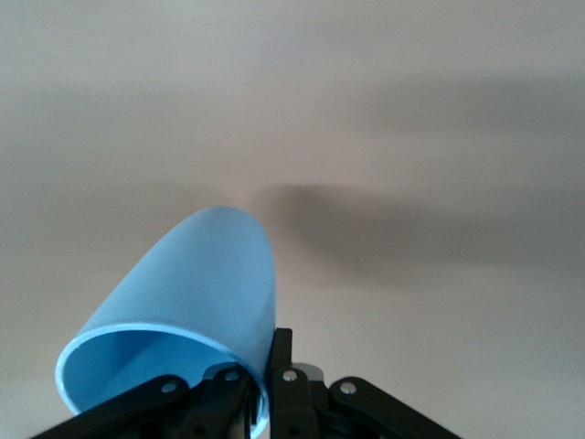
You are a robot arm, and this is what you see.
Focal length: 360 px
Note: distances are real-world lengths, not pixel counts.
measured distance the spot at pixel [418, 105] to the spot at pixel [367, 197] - 7.2 cm.
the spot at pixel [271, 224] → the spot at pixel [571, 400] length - 31.7 cm.
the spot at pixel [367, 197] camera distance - 26.4 cm.
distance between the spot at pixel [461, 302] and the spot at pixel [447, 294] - 1.4 cm.
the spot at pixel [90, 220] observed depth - 31.2 cm.
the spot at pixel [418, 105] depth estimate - 23.0 cm.
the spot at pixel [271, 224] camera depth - 28.6 cm.
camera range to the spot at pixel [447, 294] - 29.1 cm.
